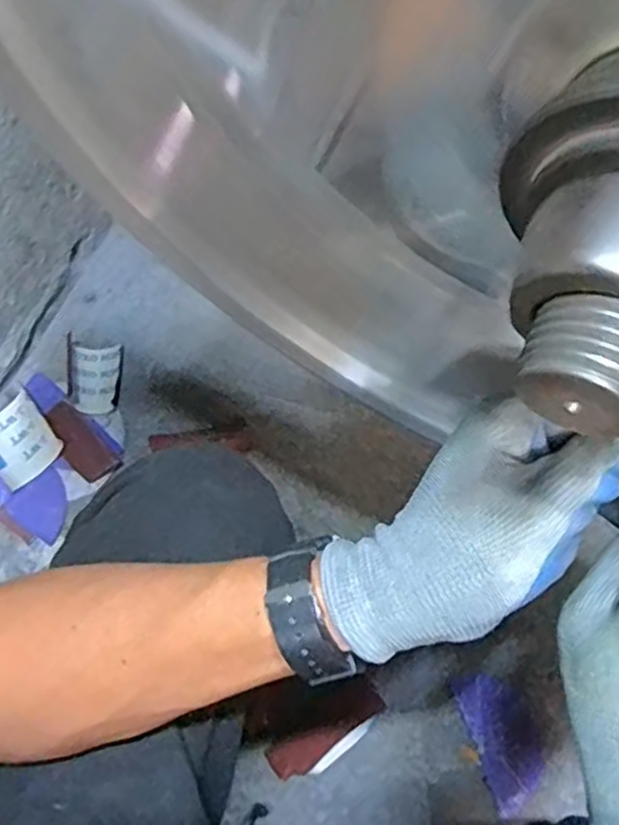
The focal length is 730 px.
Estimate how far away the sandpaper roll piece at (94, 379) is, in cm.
88.4
